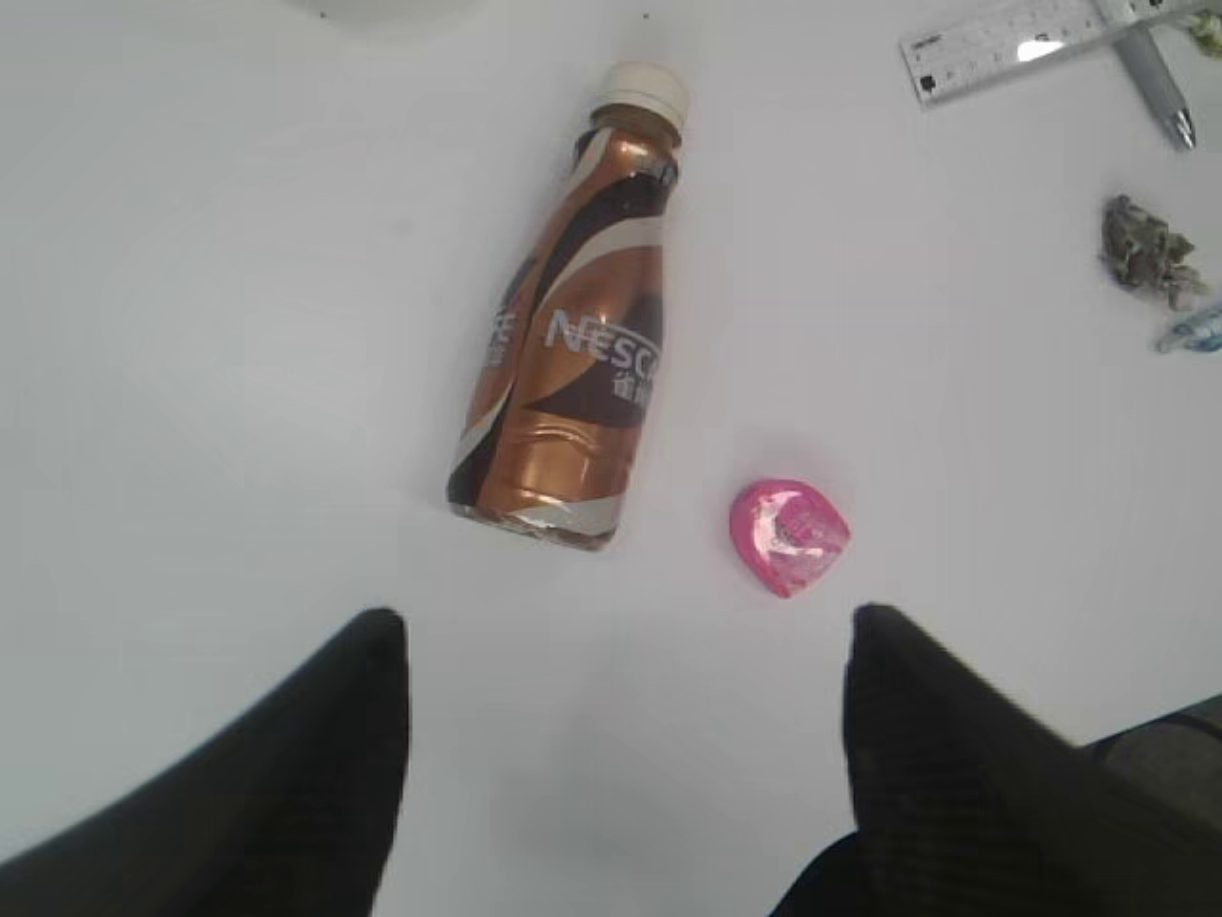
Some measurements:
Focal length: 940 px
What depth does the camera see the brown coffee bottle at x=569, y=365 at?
approximately 28.8 cm
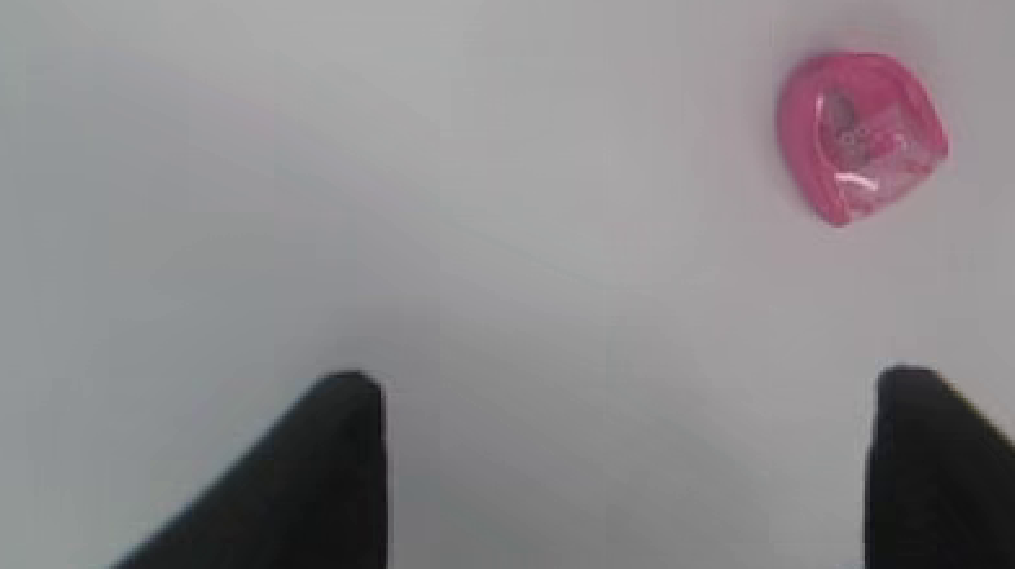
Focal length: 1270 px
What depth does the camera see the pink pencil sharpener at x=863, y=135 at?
approximately 31.3 cm
